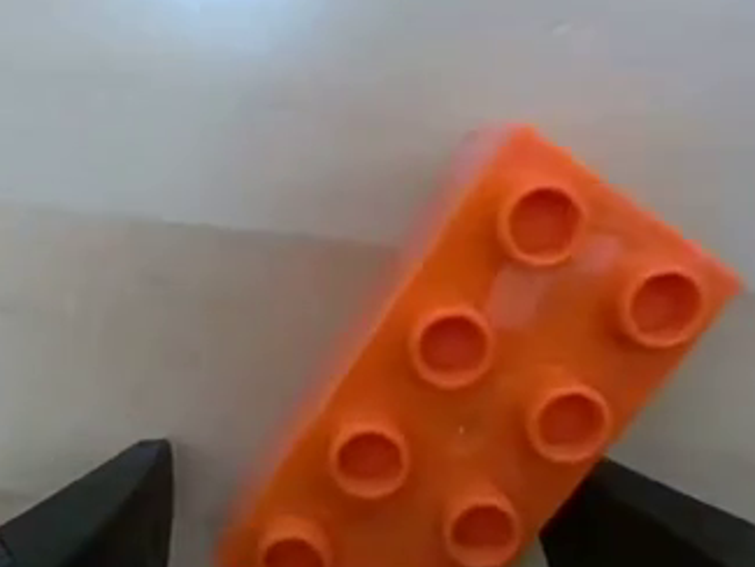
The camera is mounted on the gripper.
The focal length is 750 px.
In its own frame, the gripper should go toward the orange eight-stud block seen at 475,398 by 0 inches to the right and 1 inch up.
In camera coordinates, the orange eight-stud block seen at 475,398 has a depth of 3 inches.
